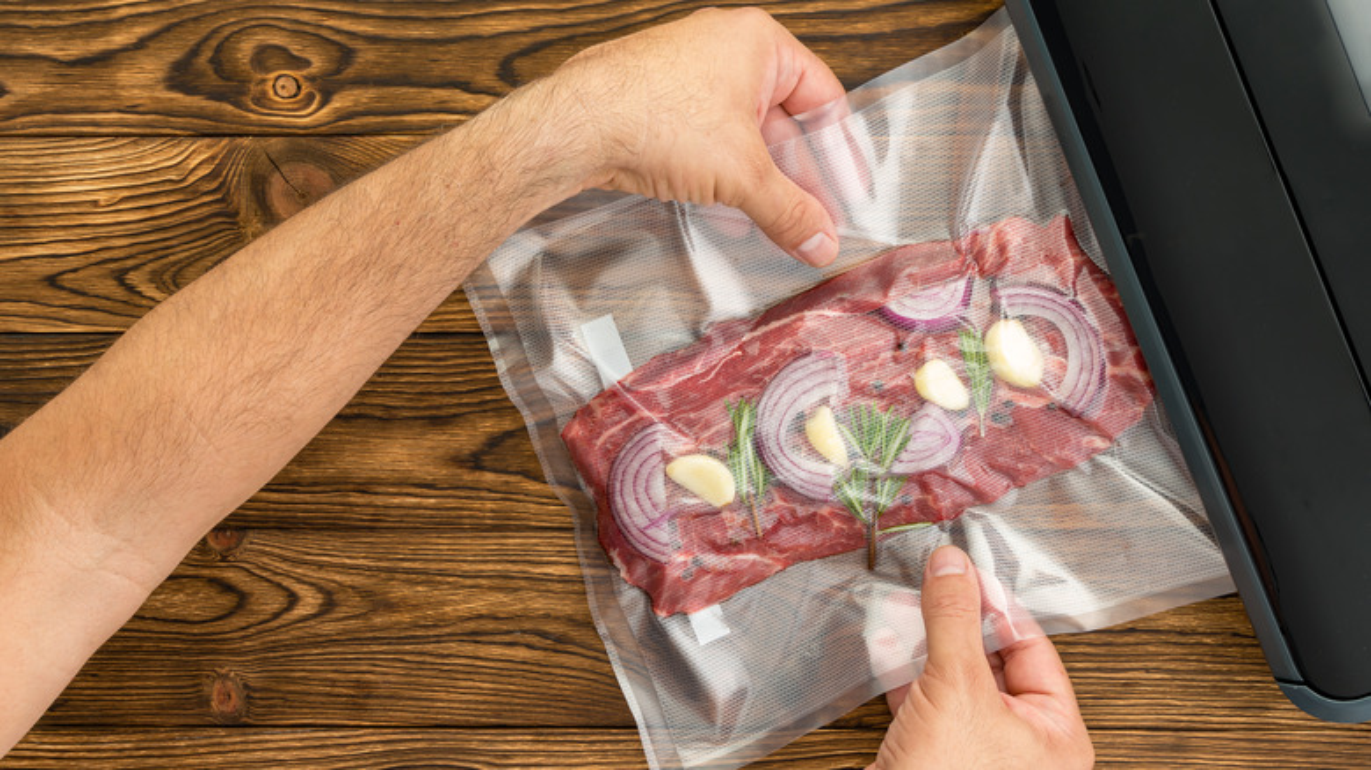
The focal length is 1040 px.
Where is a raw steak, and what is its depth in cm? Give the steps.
Pixel: (869, 382)
Edge pixels: (600, 508), (1122, 313)
Size in the image = sqrt((1122 - 600)^2 + (508 - 313)^2) = 557 px
True size: about 25.7 cm
Distance = focal length * true size / size in the image = 1040 * 25.7 / 557 = 48.0 cm
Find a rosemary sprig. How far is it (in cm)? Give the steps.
Pixel: (872, 468)
Edge pixels: (867, 566), (876, 408)
Size in the image = sqrt((876 - 867)^2 + (566 - 408)^2) = 158 px
True size: about 7.3 cm
Distance = focal length * true size / size in the image = 1040 * 7.3 / 158 = 48.1 cm
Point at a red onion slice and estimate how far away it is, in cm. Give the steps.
Pixel: (788, 412)
Edge pixels: (791, 487), (807, 354)
Size in the image = sqrt((807 - 791)^2 + (487 - 354)^2) = 134 px
True size: about 6.2 cm
Distance = focal length * true size / size in the image = 1040 * 6.2 / 134 = 48.1 cm
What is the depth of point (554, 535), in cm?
50.1
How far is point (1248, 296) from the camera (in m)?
0.403
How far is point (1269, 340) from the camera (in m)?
0.403
